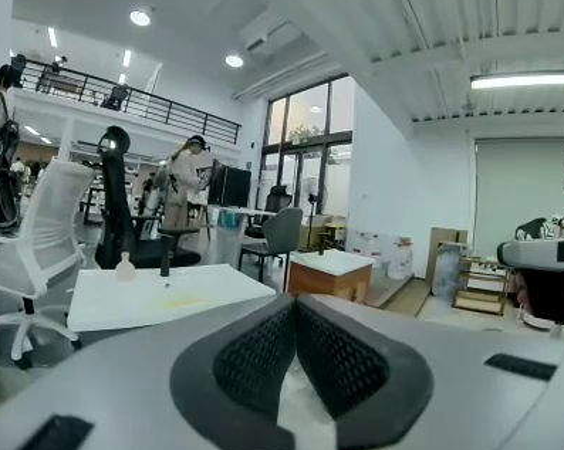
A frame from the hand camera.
- Find out if pixel (323, 97) is farther than 3 meters from the camera
1: Yes 2: No
- 1
- Is the distance from the camera to pixel (247, 67) smaller than the distance from the camera to pixel (97, 104)?
1: Yes 2: No
- 2
- Identify the one closer to the camera: pixel (429, 92) or pixel (240, 104).
1: pixel (240, 104) 2: pixel (429, 92)
- 2
